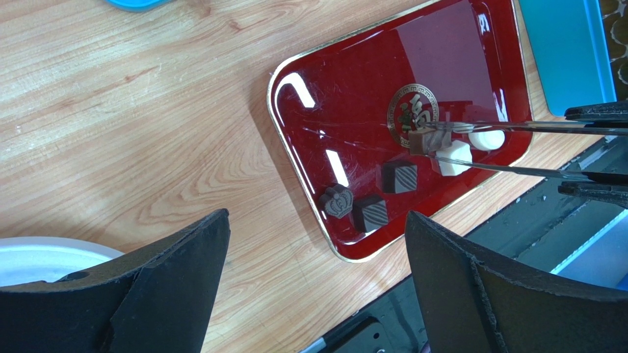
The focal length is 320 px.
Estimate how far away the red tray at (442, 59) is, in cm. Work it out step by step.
Actual span ≈ 16.7 cm
Edge pixels: (376, 24), (450, 204)
Span in pixels = sqrt((450 - 376)^2 + (204 - 24)^2) = 195 px
Depth = focal length * actual span / span in pixels = 320 * 16.7 / 195 = 27.4 cm
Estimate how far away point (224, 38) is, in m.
0.213
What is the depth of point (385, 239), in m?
0.275
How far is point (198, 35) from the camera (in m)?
0.207
